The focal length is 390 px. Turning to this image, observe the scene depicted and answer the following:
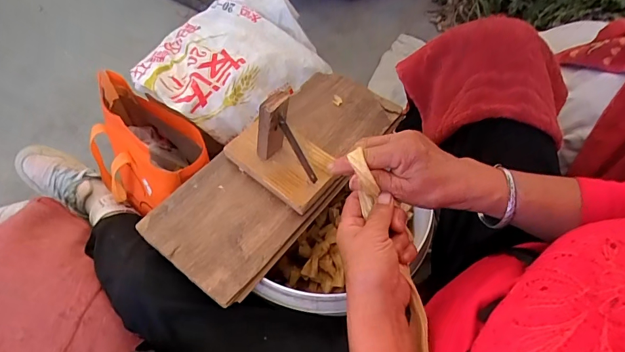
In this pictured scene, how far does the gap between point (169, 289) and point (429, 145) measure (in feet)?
1.080

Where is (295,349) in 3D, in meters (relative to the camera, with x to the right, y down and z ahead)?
(-0.019, 0.191, 0.428)

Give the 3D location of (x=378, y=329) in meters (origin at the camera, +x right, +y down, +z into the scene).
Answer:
(0.054, 0.127, 0.321)

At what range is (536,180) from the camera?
401mm

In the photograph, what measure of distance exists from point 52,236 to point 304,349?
1.455 ft

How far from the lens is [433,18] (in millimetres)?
1415

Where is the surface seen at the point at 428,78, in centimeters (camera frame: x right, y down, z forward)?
(17.0, -14.2, 56.5)

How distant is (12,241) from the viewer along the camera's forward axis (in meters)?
0.576

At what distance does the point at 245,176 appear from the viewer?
0.513 m

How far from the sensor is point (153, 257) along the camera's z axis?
47.3 cm

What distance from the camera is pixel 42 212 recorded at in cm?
62.4

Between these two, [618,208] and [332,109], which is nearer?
[618,208]

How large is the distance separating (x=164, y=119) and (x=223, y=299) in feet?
1.201

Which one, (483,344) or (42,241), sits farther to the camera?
(42,241)

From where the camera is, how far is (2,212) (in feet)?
2.481

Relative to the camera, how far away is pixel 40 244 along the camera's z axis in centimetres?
58.4

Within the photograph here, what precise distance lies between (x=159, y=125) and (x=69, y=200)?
0.226 metres

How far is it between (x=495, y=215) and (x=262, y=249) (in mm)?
257

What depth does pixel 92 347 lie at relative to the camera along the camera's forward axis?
1.642 feet

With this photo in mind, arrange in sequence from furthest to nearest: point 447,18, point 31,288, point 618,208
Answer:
point 447,18, point 31,288, point 618,208

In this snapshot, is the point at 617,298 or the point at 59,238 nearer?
the point at 617,298

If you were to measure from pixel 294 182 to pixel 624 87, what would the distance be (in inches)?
21.48

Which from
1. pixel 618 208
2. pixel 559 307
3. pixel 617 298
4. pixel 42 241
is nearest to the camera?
pixel 617 298
